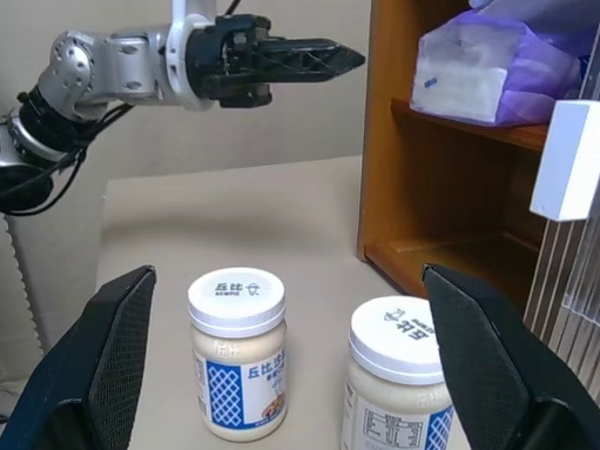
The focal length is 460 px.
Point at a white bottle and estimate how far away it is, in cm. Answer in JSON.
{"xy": [238, 330], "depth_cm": 23.5}
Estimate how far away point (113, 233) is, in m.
0.54
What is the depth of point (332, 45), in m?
0.30
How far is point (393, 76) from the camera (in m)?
0.38
